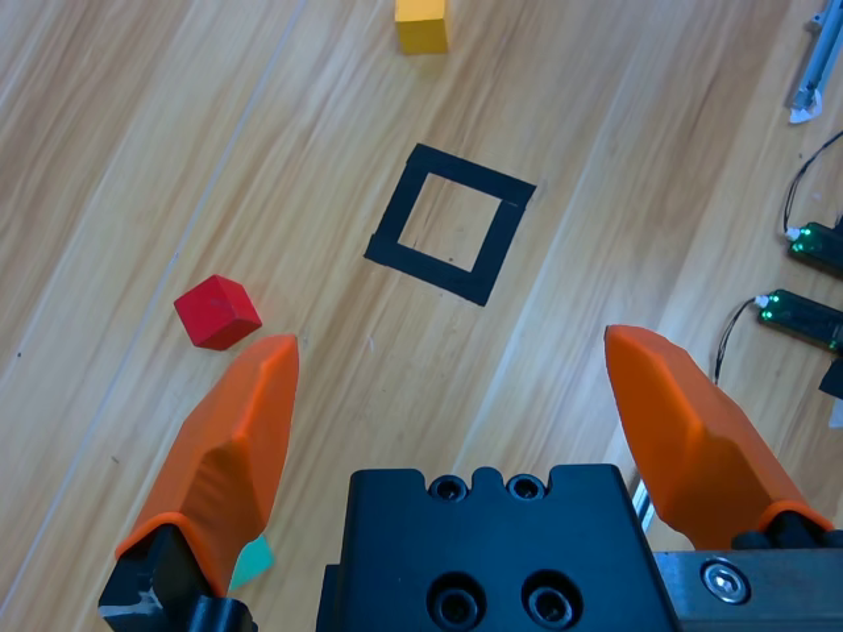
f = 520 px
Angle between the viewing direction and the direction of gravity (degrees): 13°
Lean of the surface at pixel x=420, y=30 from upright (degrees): 0°
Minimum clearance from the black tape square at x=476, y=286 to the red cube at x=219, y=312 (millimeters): 93 mm
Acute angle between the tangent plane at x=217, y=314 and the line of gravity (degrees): 86°
